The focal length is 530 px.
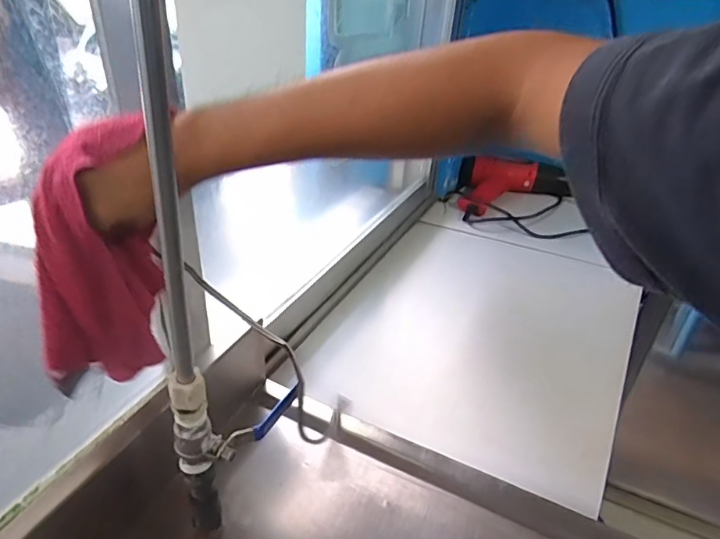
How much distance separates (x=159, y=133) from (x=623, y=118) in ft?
0.740

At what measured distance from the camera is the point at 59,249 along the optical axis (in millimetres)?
386

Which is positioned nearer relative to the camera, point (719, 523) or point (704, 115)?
point (704, 115)

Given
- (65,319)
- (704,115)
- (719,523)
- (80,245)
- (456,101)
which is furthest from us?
(719,523)

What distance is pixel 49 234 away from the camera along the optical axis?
1.250 ft

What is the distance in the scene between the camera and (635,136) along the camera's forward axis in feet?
0.897

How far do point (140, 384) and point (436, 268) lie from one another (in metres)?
0.611

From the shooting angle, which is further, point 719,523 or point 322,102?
point 719,523

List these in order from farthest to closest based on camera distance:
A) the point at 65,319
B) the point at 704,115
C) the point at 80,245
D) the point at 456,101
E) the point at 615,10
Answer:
the point at 615,10, the point at 65,319, the point at 80,245, the point at 456,101, the point at 704,115

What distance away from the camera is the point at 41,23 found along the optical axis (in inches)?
14.61

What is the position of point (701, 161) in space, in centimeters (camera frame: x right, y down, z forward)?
(14.6, -4.5, 25.5)

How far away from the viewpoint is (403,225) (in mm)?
1094

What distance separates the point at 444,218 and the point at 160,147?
0.900 metres

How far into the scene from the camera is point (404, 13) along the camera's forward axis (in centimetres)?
83.1

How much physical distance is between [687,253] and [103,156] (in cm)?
35.5

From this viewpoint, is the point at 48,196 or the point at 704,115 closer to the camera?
the point at 704,115

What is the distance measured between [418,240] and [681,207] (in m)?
0.803

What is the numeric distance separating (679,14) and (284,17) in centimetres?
80.7

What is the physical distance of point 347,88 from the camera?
0.348 m

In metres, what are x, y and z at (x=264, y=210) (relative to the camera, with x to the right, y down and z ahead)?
(-0.236, -0.140, 1.280)

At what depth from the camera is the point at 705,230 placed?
264mm

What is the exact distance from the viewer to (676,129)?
0.856ft

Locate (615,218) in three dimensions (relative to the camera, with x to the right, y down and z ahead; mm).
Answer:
(130, -25, 297)
